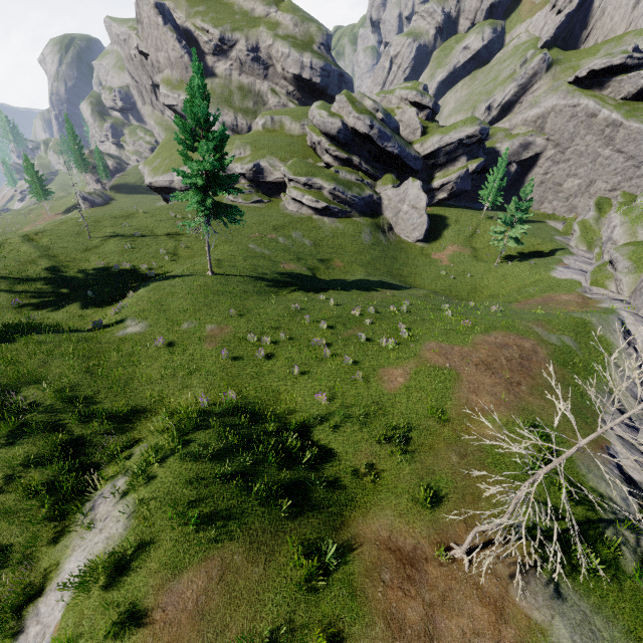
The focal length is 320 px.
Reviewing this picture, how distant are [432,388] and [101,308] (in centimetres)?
2452

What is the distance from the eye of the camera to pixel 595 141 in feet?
166

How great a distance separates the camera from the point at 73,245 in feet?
108

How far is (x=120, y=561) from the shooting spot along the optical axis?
8609 mm

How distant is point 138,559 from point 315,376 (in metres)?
10.7

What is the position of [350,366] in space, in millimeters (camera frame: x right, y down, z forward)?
(1645, 2568, 18469)

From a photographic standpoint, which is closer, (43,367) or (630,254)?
(43,367)

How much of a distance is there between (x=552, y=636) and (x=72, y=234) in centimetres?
4628

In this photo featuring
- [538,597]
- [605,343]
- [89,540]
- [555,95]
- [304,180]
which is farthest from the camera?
[555,95]

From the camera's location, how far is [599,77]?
51.9 m

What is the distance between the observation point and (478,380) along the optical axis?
17328 mm

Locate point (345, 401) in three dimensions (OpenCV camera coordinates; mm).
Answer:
(1186, 4014, 16156)

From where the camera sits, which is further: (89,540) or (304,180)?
(304,180)

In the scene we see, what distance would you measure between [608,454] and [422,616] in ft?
37.9

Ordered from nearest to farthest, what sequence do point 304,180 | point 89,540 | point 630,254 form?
point 89,540, point 630,254, point 304,180

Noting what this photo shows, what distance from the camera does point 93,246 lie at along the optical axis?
33.3 meters

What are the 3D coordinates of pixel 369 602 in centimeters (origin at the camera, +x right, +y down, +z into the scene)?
(126, 740, 847)

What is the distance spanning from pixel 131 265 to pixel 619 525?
36.5 metres

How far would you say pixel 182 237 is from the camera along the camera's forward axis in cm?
3719

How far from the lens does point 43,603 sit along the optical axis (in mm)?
8922

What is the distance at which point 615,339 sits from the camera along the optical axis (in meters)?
22.0

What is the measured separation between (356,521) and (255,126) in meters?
64.1

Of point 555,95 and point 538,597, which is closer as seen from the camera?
point 538,597
